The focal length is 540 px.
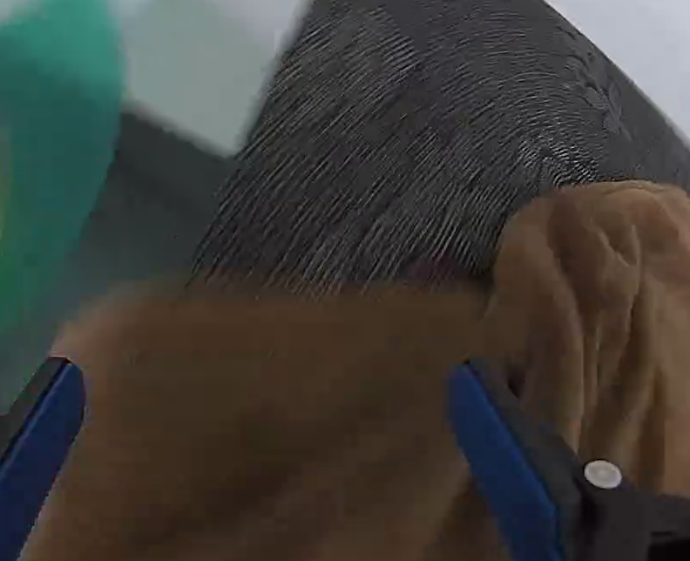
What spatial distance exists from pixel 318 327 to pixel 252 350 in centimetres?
2.2

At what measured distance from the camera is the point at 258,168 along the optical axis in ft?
0.552

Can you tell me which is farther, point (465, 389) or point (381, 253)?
point (381, 253)

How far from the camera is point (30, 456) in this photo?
75mm

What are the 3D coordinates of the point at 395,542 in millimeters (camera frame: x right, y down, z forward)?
(16, 76, 142)

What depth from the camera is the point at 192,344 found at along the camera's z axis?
5.48 inches

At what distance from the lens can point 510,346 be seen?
18.6cm

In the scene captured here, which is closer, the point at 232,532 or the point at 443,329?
the point at 232,532

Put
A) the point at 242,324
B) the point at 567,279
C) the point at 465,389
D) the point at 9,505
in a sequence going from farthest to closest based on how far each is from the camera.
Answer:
the point at 567,279, the point at 242,324, the point at 465,389, the point at 9,505

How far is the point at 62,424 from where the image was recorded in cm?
9.0

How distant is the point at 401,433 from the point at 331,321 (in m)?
0.040

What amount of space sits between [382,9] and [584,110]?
14.7 centimetres

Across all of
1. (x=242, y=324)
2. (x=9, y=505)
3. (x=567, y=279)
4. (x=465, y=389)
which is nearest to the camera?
(x=9, y=505)

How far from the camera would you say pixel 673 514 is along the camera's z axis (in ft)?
0.223

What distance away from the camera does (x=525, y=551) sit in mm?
72

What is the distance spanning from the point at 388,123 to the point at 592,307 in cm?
11.1

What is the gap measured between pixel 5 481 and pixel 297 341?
95 millimetres

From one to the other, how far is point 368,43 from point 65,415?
18.7 centimetres

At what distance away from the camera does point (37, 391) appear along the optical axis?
3.38 inches

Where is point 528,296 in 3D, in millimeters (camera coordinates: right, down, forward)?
(69, 7, 195)

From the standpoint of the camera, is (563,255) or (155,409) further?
(563,255)

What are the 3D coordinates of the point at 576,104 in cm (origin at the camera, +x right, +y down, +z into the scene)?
(14.3, -10.1, 29.0)

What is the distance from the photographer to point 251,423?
0.453 feet
